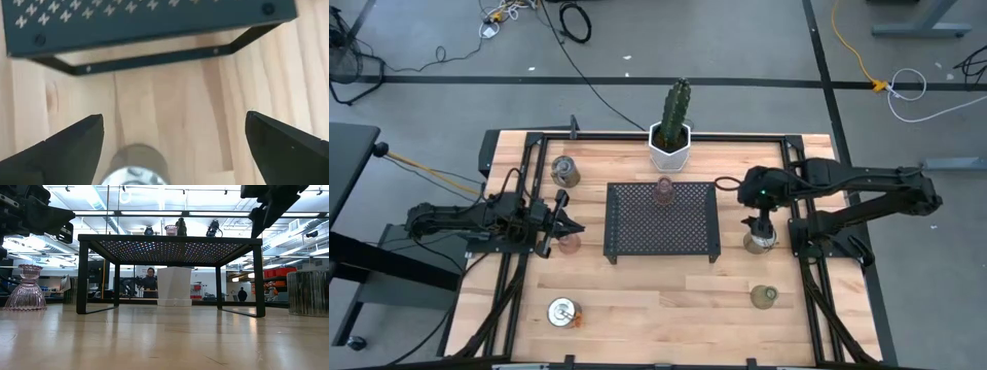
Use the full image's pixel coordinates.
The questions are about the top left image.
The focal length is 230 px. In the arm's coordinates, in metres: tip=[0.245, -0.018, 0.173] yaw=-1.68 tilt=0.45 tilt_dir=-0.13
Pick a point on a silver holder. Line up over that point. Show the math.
Silver holder: at (136, 180)
Going straight down, the gripper lands at: (161, 109)
Gap right in the picture ≈ -0.025 m
Gap up in the picture ≈ -0.060 m
Picture right, in the arm's axes = (cos(yaw), sin(yaw)) = (cos(-1.68), sin(-1.68)) = (-0.109, -0.994)
Picture up, in the arm's axes = (-sin(yaw), cos(yaw)) = (0.994, -0.109)
Move = gap right × picture right + gap up × picture up = -0.025 × (-0.109, -0.994) + (-0.060) × (0.994, -0.109) = (-0.057, 0.031) m
Target = tip + move = (0.245, -0.018) + (-0.057, 0.031) = (0.188, 0.013) m
Distance to move = √((-0.057)² + 0.031²) = 0.065 m
Lined up before moving (within 0.02 m)? 0.065 ≥ 0.02, so no
